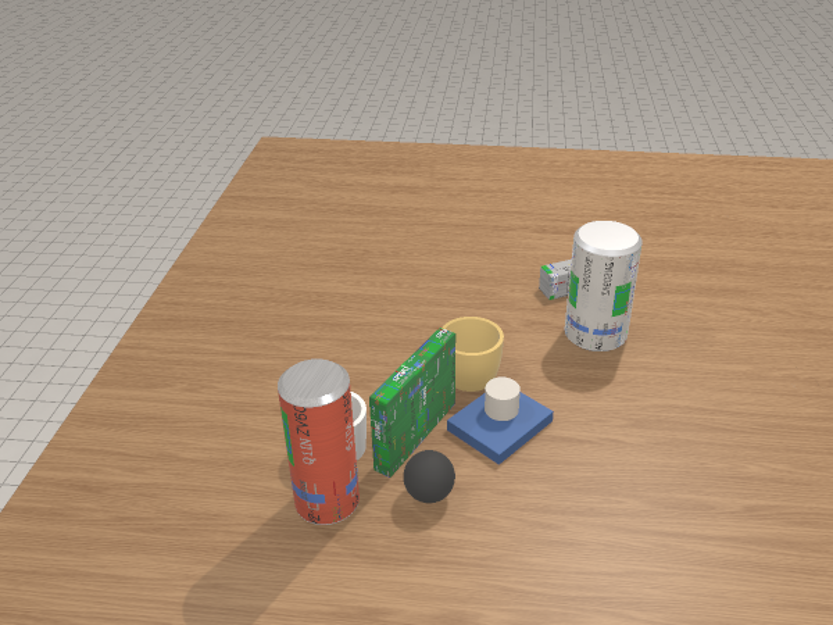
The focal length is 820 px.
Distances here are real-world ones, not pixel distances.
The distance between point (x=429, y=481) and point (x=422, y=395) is 8.3cm.
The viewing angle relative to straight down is 55 deg.
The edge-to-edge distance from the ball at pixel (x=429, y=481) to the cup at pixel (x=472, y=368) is 10.8cm.
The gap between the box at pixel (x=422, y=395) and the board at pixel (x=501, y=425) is 1.1cm.
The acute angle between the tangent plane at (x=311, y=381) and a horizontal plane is 0 deg.
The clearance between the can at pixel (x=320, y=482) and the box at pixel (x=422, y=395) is 2.4cm.
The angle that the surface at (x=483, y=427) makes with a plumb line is 90 deg.
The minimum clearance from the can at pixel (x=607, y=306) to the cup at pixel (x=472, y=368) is 8.6cm.
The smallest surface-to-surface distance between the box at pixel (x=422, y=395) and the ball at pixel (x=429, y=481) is 1.7cm.
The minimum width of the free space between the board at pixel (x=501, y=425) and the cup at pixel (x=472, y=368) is 0.9cm.
